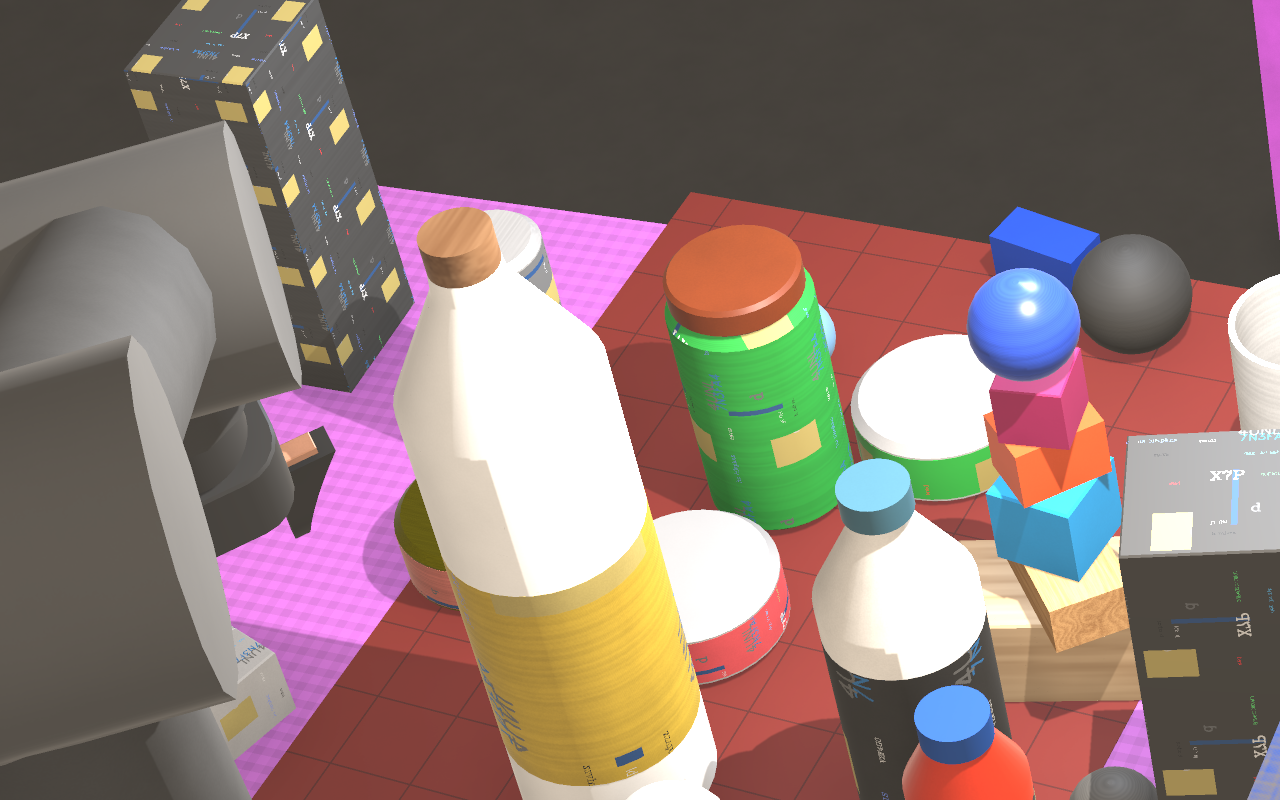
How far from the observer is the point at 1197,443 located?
56.47 inches

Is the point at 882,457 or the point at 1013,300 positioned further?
the point at 882,457

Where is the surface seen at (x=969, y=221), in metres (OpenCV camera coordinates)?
(0.280, -0.152, 3.128)

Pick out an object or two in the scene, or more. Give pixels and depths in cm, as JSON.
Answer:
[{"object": "bottle", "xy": [897, 623], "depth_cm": 145.6}]

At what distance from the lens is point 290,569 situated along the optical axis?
1762mm

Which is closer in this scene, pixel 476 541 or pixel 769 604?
pixel 476 541

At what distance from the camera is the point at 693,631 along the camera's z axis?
1.626 meters

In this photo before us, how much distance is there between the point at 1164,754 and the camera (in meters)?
1.468

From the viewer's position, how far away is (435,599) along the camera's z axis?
5.623 ft

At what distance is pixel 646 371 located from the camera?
1.816 metres

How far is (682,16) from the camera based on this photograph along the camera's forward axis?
3.434 meters

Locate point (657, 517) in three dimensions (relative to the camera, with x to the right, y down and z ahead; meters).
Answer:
(0.008, 0.055, 1.736)

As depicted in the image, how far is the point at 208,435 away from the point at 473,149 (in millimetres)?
1987

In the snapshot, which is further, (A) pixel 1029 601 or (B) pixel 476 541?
(A) pixel 1029 601

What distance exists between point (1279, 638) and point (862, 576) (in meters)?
0.164

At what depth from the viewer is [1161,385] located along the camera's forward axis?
5.687ft

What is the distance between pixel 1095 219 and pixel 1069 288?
134.1 centimetres

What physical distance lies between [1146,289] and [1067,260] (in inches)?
2.27
